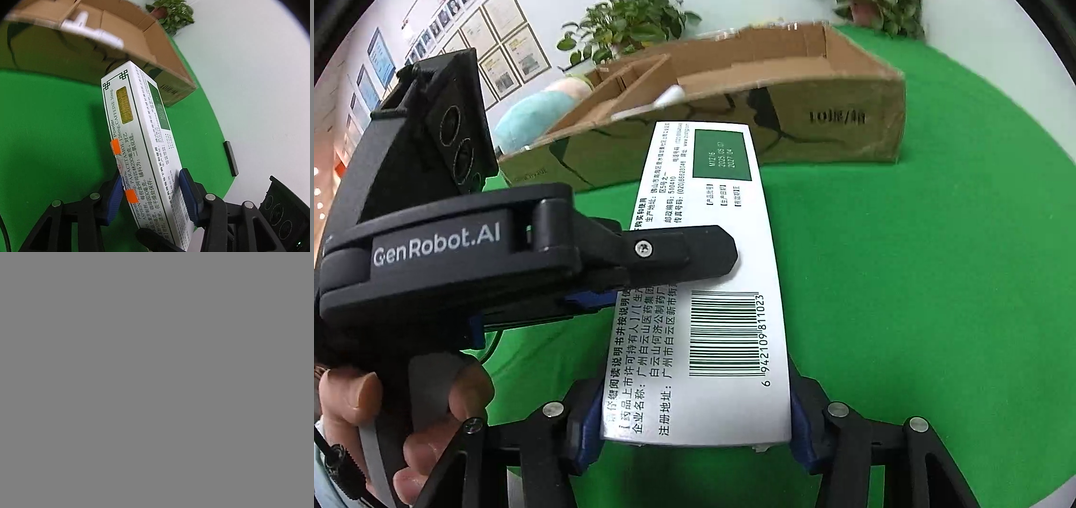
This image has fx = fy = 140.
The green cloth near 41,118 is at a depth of 9.7 cm.
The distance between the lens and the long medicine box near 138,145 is 10.0 cm.
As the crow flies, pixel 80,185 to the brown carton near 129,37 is 37.2 cm.
